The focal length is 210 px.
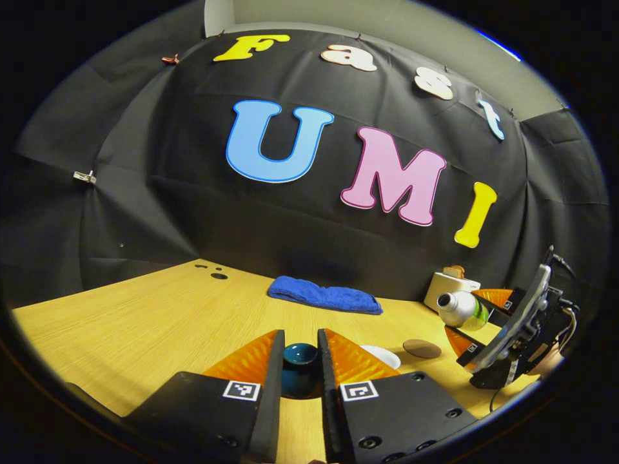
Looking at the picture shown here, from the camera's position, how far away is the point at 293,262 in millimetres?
730

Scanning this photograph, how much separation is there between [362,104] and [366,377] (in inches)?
33.49

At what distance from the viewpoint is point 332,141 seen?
646mm

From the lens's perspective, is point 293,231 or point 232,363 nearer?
point 232,363

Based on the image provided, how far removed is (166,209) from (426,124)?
1081 mm

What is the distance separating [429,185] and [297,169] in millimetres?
497

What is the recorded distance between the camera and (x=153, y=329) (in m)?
0.210

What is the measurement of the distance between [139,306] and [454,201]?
105.0 centimetres

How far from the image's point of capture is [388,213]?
702 millimetres

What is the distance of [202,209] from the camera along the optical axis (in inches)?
25.57

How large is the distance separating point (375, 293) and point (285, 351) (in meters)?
0.748

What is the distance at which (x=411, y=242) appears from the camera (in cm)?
72.7

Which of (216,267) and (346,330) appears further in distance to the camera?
(216,267)

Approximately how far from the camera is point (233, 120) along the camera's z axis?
58.0cm

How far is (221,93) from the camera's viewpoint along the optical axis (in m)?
0.552

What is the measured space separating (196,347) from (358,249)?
61.6cm

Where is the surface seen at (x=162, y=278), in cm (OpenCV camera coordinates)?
(-37.3, 13.3, 42.2)

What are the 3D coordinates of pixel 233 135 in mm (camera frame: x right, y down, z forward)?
(-250, -368, 591)

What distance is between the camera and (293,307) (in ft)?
1.716

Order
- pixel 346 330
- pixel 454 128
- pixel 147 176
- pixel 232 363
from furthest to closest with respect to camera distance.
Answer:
pixel 454 128 → pixel 147 176 → pixel 346 330 → pixel 232 363

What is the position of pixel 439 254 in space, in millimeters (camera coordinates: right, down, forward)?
(541, 104, 742)

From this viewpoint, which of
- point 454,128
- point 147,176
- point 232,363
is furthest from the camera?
point 454,128
